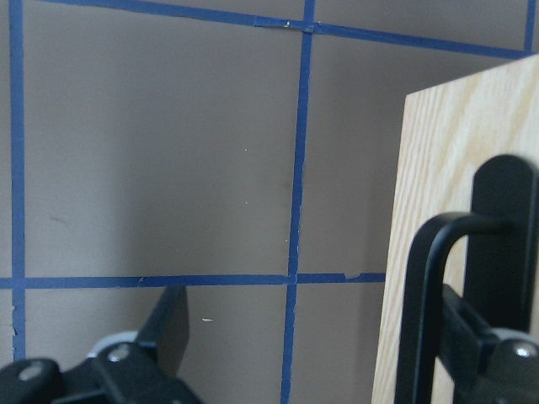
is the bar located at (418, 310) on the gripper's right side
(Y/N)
Y
